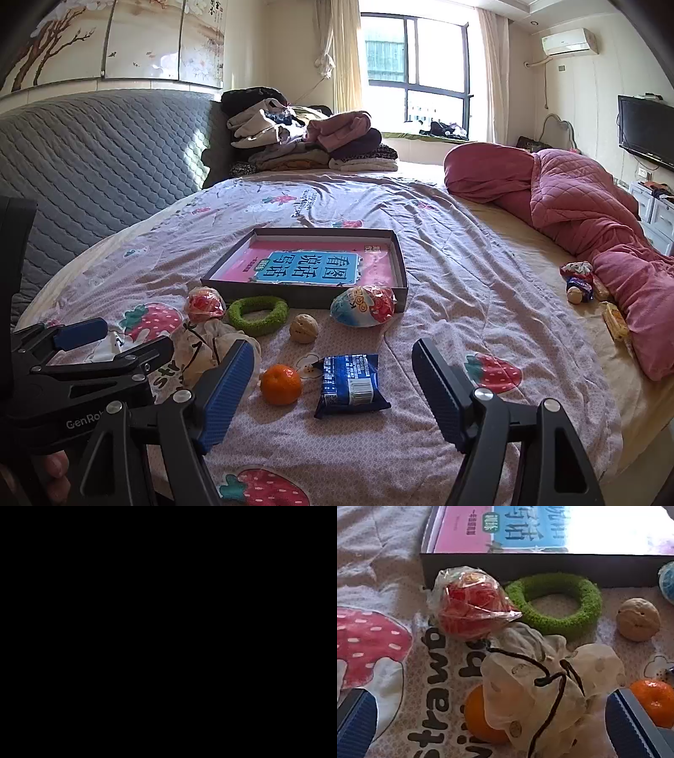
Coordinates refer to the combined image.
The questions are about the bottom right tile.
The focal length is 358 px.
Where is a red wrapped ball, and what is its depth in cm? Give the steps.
Position in the image: (471, 607)
Opposite edges: (437, 621), (498, 583)
Size in pixels = sqrt((498 - 437)^2 + (621 - 583)^2) = 72 px
True size: about 4.8 cm
Distance from the camera = focal length * true size / size in pixels = 358 * 4.8 / 72 = 23.9 cm
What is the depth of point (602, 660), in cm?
19.1
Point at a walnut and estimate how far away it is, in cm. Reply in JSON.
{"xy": [638, 619], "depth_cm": 25.2}
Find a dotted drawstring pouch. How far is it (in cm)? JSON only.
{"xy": [546, 700], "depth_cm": 17.2}
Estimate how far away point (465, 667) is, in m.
0.250
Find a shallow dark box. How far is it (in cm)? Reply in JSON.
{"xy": [627, 573], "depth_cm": 30.7}
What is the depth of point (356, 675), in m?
0.240
